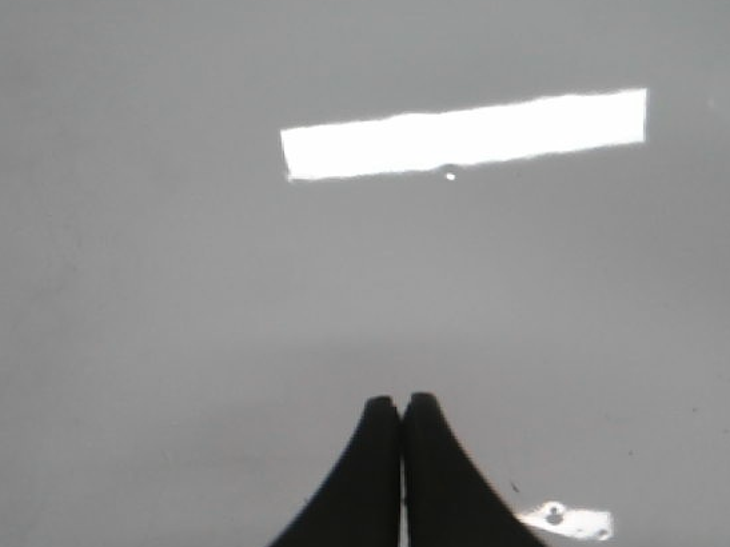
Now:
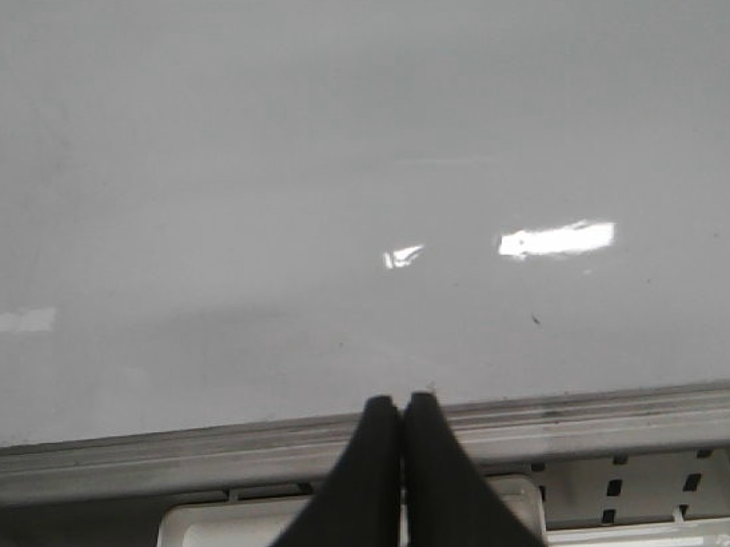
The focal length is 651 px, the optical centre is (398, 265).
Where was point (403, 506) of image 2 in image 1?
on the gripper
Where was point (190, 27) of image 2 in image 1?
[215, 190]
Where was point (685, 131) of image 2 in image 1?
[660, 317]
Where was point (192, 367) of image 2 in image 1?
[141, 518]
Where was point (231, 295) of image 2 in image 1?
[200, 440]
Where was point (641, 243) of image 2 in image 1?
[624, 422]
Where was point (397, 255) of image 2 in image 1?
hidden
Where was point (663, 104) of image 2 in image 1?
[639, 291]
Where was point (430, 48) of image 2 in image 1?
[426, 225]
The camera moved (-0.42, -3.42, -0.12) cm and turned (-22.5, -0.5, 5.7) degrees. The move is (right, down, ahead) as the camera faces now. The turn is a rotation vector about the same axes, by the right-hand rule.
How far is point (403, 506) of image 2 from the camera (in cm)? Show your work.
Match in image 1: it moves with the camera, so can't triangulate
Depth by eye ≈ 8.8 cm
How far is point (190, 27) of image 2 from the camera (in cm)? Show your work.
Match in image 1: (215, 190)
Lens distortion: small
Without the rotation = (215, 190) rotated by (22.5, 0.5, -5.7) degrees = (177, -74)
Disparity in y = -74 − 27 = -101 px
Pixels from centre = -74 − 265 = -339 px
Depth = (focal length × move down − pixels from centre × move ahead) ÷ disparity = (651 × (-3.42) − (-339) × (-0.12)) ÷ (-101) = (-2226.42 − 40.68) ÷ (-101) = -2267.1 ÷ (-101) = 22.4 cm
